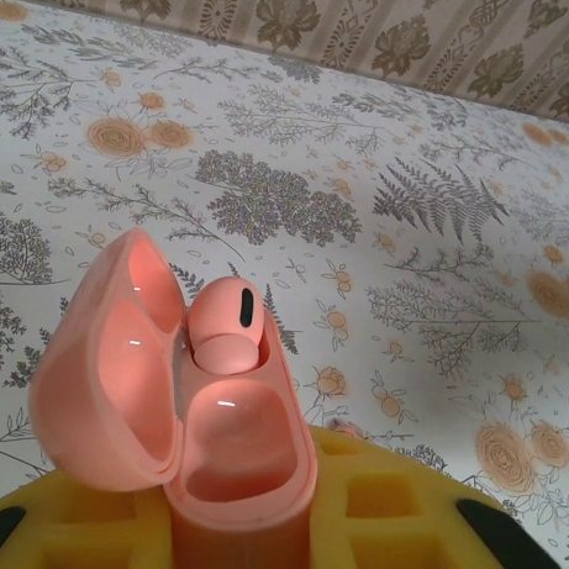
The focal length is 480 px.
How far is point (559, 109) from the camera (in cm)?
64.4
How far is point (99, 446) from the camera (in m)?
0.053
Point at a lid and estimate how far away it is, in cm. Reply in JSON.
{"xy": [107, 426], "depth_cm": 5.2}
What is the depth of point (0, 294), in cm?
25.0
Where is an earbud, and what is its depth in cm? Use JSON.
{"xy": [225, 315], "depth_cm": 8.9}
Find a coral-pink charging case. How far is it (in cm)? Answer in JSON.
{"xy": [231, 457], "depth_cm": 7.2}
